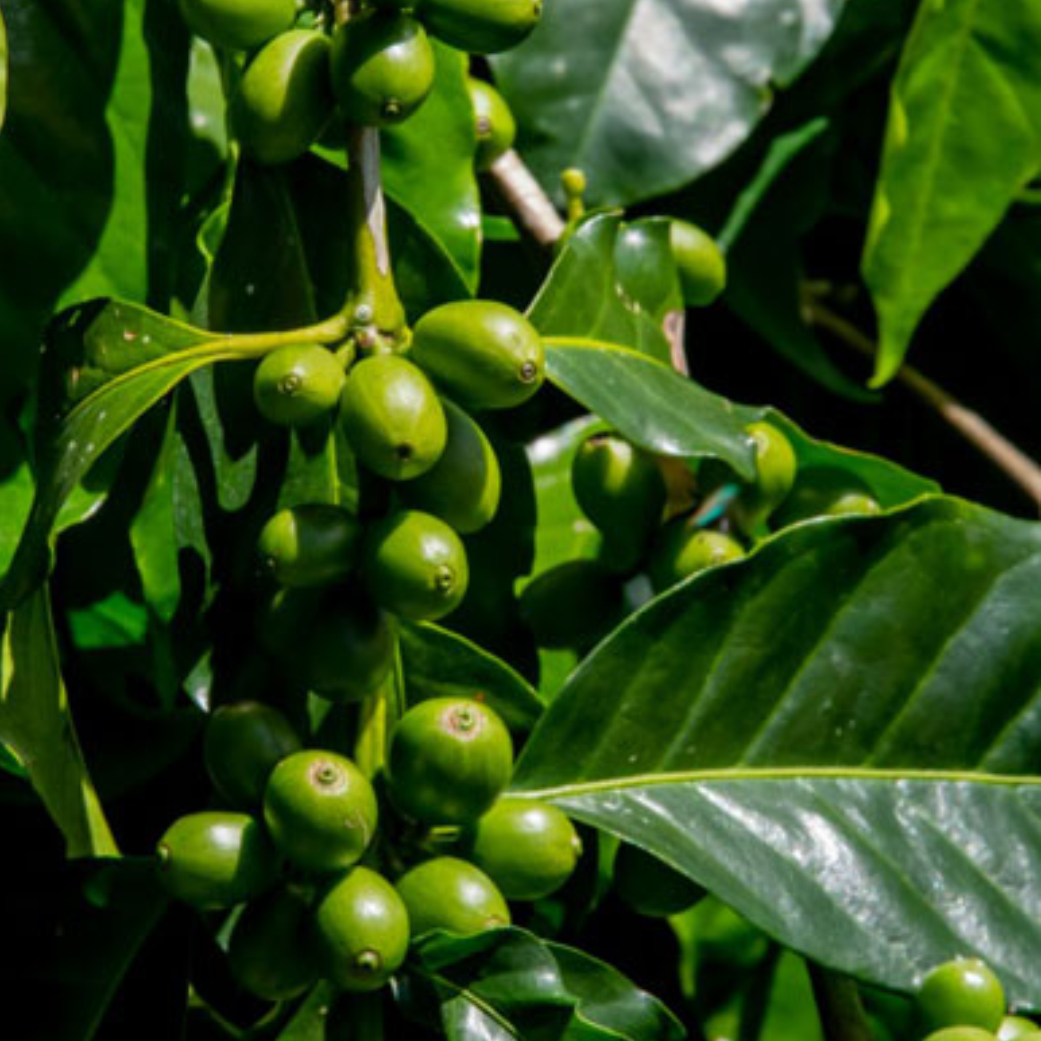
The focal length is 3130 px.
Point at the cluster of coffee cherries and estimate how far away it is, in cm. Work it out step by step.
Position in the image: (357, 842)
Edges: (163, 875), (562, 815)
Apparent size = sqrt((562 - 163)**2 + (875 - 815)**2) = 403 px
Actual size ~ 4.8 cm
Depth = focal length * actual size / apparent size = 3130 * 4.8 / 403 = 37.3 cm
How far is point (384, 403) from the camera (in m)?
0.357
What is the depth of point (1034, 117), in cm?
45.8
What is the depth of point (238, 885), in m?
0.373
